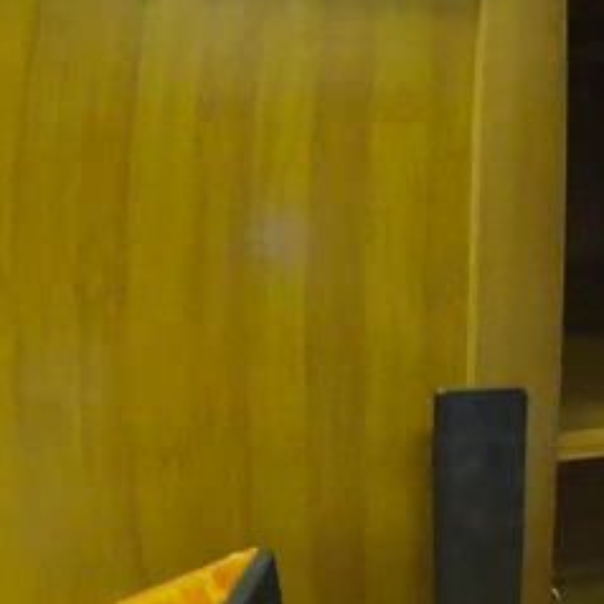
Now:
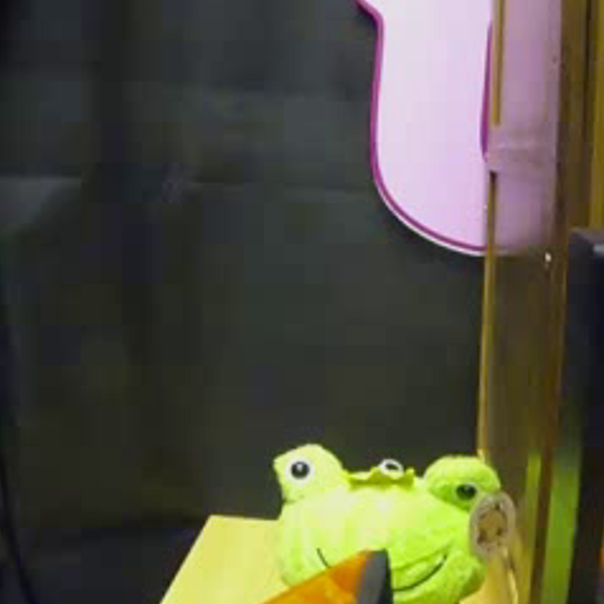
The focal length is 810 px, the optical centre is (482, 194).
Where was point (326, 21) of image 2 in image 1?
out of view
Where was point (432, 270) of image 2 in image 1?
out of view
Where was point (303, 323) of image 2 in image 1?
out of view
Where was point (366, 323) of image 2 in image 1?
out of view
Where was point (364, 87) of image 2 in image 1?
out of view
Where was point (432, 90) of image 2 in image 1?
out of view
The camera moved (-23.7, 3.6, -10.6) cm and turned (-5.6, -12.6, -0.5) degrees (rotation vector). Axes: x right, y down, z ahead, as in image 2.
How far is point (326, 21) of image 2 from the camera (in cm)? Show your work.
In image 1: out of view, so can't triangulate
Estimated depth ≈ 72.4 cm
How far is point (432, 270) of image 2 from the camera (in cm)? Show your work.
In image 1: out of view, so can't triangulate
Estimated depth ≈ 76.0 cm
